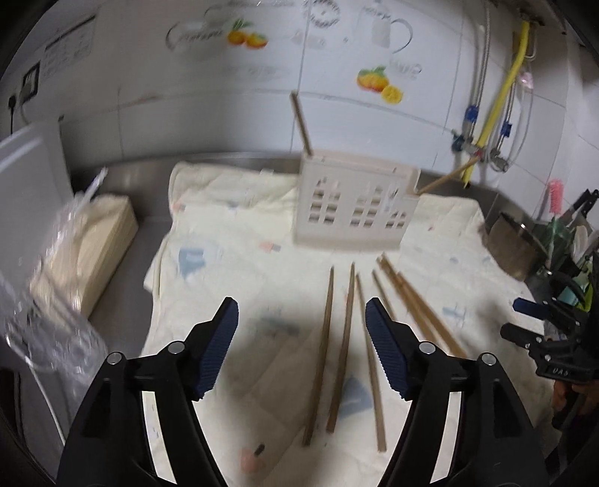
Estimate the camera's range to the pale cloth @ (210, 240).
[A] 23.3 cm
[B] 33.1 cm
B
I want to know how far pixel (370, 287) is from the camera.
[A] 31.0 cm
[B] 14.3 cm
A
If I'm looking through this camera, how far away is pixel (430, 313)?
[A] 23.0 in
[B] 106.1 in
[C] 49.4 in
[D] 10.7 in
D
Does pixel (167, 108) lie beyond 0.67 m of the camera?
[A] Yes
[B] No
B
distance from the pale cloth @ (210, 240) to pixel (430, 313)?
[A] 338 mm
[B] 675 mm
A
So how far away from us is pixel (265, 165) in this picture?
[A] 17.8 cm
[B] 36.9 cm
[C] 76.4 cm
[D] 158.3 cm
B
